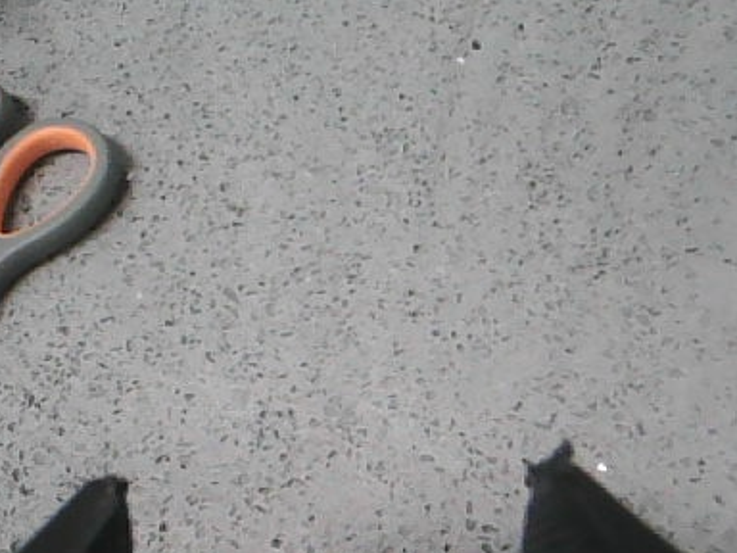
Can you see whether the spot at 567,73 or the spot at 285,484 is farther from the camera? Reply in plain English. Comparing the spot at 567,73 with the spot at 285,484, the object at greater depth is the spot at 567,73.
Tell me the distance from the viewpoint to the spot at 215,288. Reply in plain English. The spot at 215,288 is at a depth of 28.1 cm.
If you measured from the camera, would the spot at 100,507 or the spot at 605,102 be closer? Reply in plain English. Of the spot at 100,507 and the spot at 605,102, the one in front from the camera's view is the spot at 100,507.
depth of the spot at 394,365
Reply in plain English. The spot at 394,365 appears at a camera distance of 26.5 cm.
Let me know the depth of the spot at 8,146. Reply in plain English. Relative to the camera, the spot at 8,146 sits at a depth of 29.7 cm.
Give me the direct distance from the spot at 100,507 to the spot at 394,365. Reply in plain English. The vector from the spot at 100,507 to the spot at 394,365 has a length of 16.8 cm.
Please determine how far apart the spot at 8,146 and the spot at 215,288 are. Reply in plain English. Measured point to point, the spot at 8,146 and the spot at 215,288 are 8.4 cm apart.
